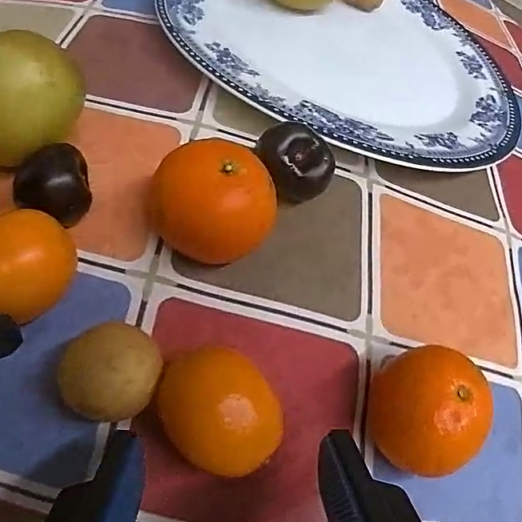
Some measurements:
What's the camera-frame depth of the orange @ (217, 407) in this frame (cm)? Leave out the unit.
11.8
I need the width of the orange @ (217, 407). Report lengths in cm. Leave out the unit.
2.8
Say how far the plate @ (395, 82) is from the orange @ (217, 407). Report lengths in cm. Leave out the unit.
21.0
